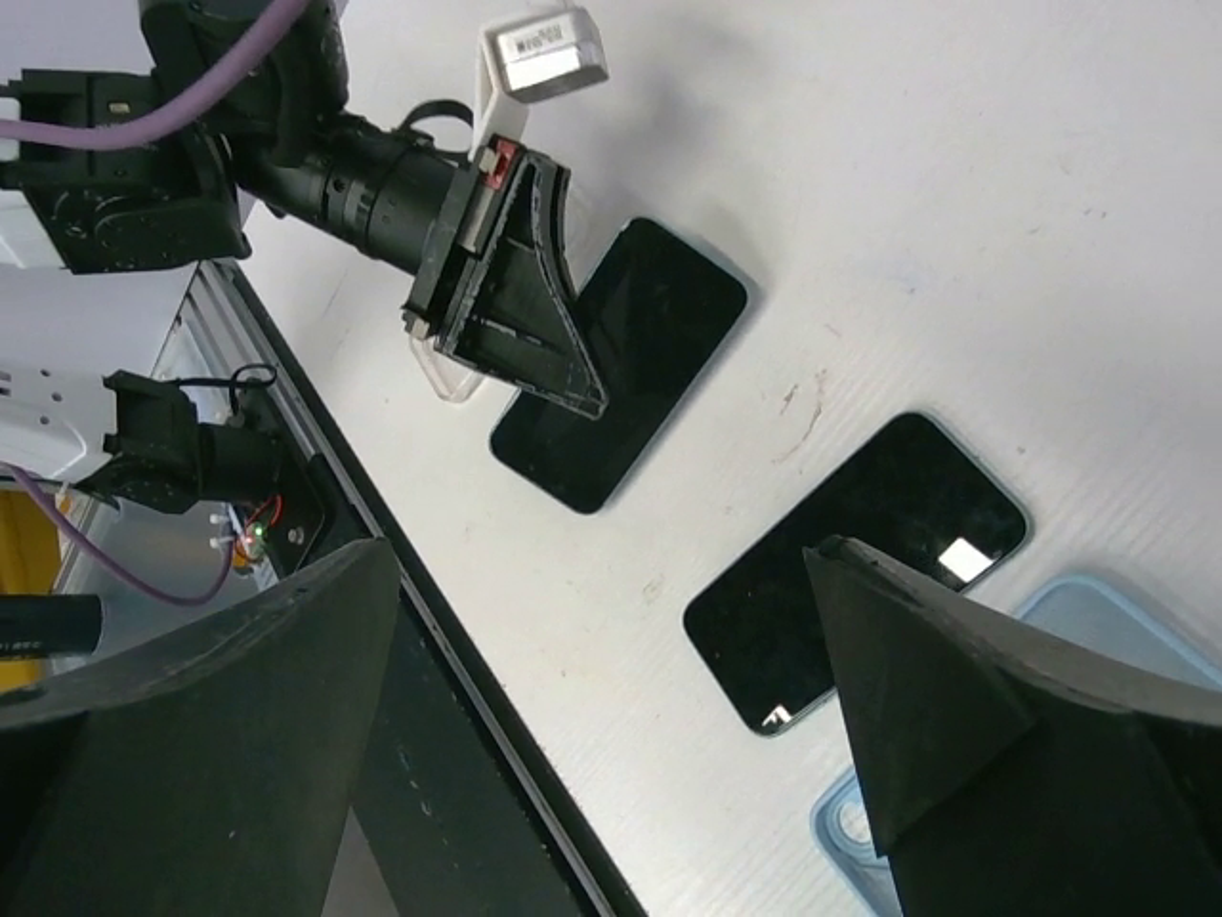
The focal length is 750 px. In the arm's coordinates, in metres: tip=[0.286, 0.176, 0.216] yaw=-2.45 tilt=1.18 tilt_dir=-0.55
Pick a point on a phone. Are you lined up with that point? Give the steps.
Phone: at (655, 310)
Spot straight below the gripper: (910, 578)
Error right in the image ≈ -0.117 m
Error up in the image ≈ 0.141 m
Image right, in the arm's axes = (cos(yaw), sin(yaw)) = (cos(-2.45), sin(-2.45)) = (-0.770, -0.638)
Image up, in the arm's axes = (-sin(yaw), cos(yaw)) = (0.638, -0.770)
Move = error right × image right + error up × image up = -0.117 × (-0.770, -0.638) + 0.141 × (0.638, -0.770) = (0.180, -0.034) m
Target = tip + move = (0.286, 0.176) + (0.180, -0.034) = (0.466, 0.142) m
Length of the move = √(0.180² + (-0.034)²) = 0.183 m
Lined up (within 0.02 m)? 0.183 ≥ 0.02, so no
